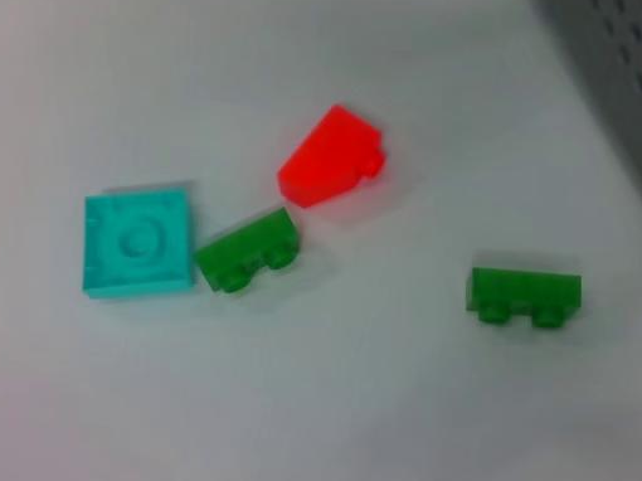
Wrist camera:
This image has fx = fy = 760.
I need to know if the teal plate at pixel 137,242 is closer than 20 in to the camera.
Answer:
Yes
How far does the camera sit from the spot at pixel 638,93?
Answer:
8.7 in
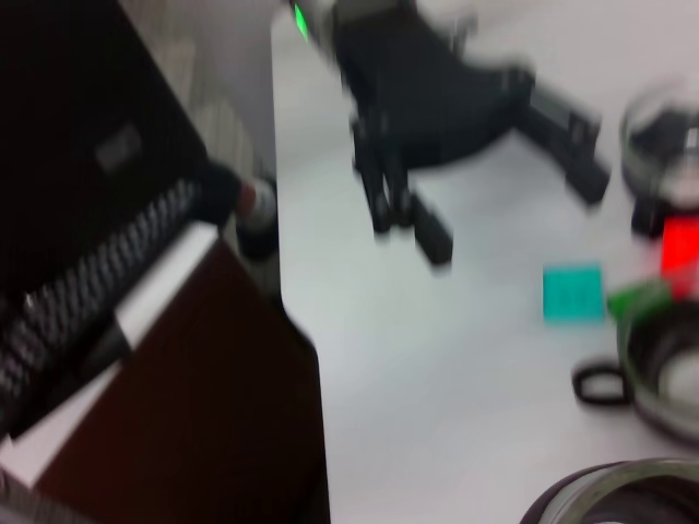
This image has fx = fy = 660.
I need to know if the table at pixel 437,361 is closer than 8 in to the camera.
Answer:
No
How far does the camera sit from the spot at pixel 130,217?
Answer:
31.5 in
